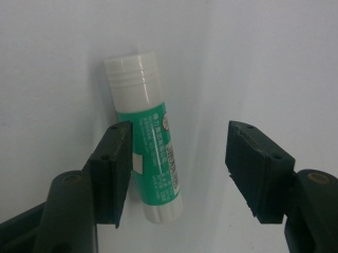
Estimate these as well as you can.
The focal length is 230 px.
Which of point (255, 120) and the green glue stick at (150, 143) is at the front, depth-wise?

The green glue stick at (150, 143).

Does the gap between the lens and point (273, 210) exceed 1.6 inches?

Yes.

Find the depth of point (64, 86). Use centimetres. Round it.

12 centimetres.

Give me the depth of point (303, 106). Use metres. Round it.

0.20 metres.

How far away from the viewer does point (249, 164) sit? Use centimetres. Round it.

8 centimetres.

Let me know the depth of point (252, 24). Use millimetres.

153 millimetres.

